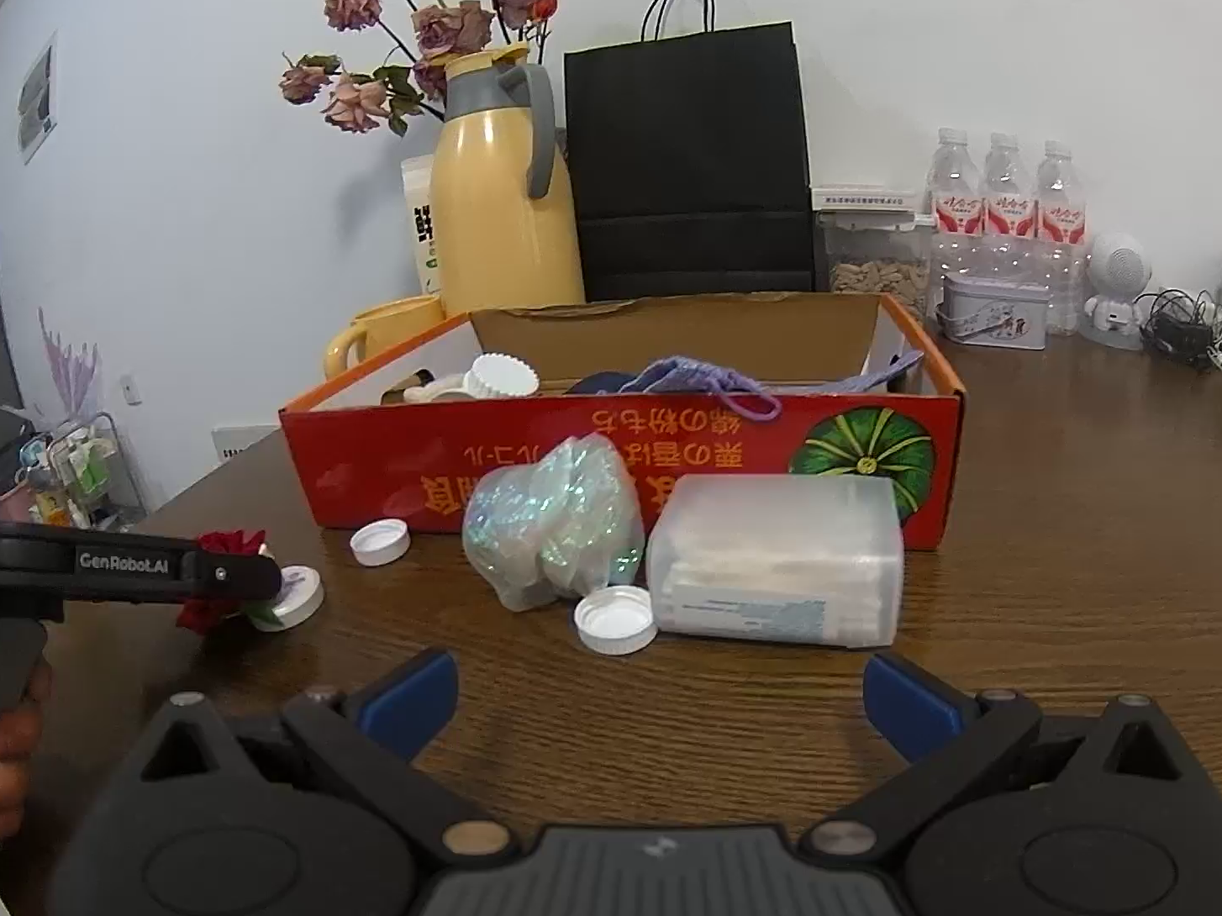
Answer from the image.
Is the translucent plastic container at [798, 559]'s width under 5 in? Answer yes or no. Yes.
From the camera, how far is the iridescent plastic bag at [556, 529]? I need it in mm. ~212 mm.
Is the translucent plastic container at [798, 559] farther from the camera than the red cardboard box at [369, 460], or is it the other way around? The red cardboard box.
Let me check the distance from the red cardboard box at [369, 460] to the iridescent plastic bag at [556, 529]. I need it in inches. ~5.2 in.
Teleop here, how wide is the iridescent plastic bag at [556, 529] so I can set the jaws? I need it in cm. ~6.6 cm.
